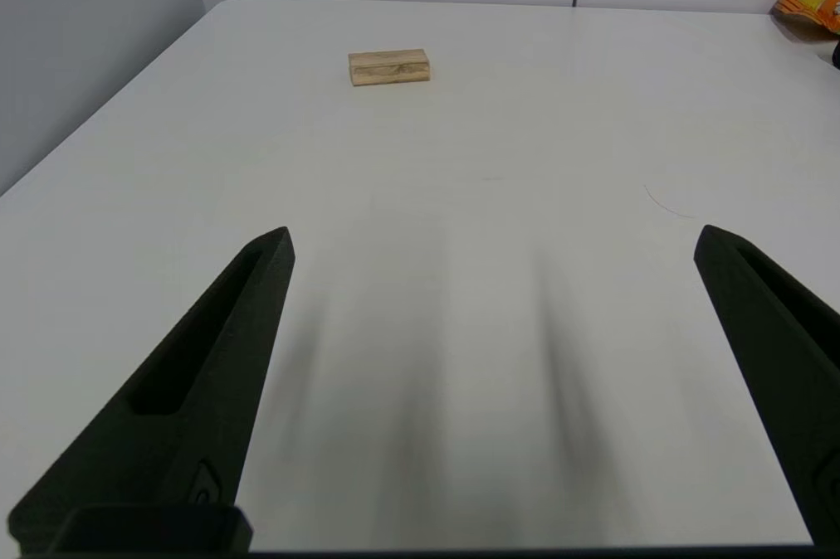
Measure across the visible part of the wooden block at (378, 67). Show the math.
Real size ≈ 6.2 cm
Opposite edges: (348, 70), (429, 64)
Size in the image = √((429 − 348)² + (70 − 64)²) = 81 px
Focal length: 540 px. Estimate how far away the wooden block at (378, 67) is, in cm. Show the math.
Depth = focal length × real size ÷ size in the image = 540 × 6.2 ÷ 81 = 41.3 cm
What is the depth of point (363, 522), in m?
0.170
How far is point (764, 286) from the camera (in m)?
0.098
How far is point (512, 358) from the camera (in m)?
0.221
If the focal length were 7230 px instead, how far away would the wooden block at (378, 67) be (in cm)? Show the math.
Depth = focal length × real size ÷ size in the image = 7230 × 6.2 ÷ 81 = 553.4 cm
